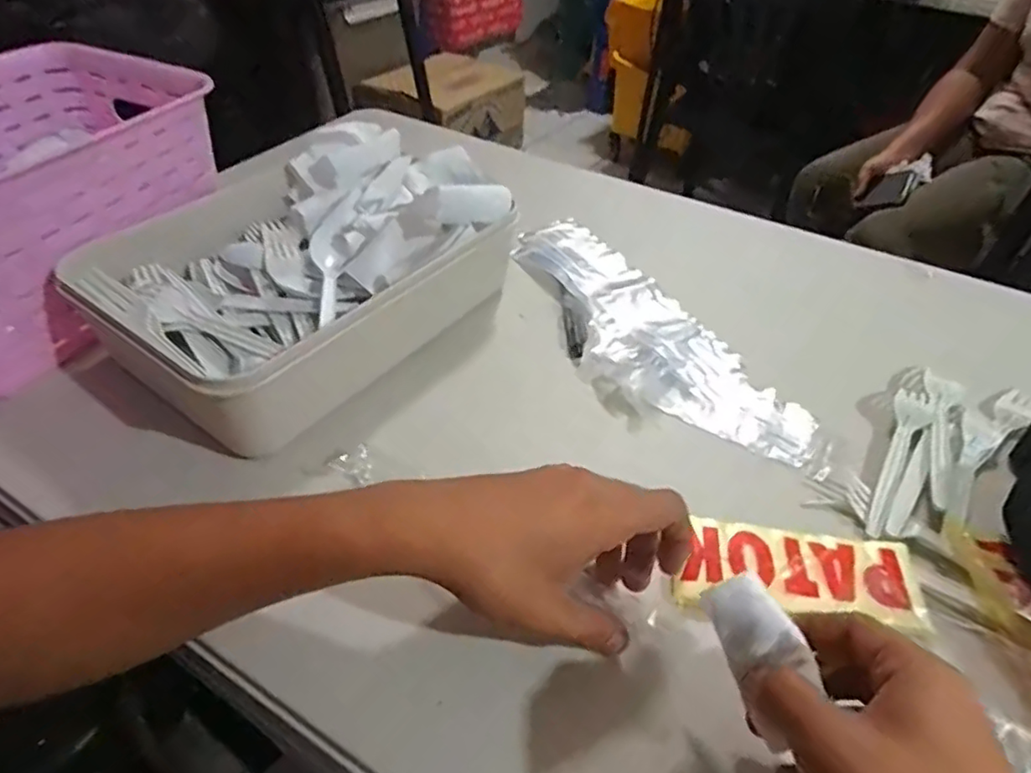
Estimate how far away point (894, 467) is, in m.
0.40
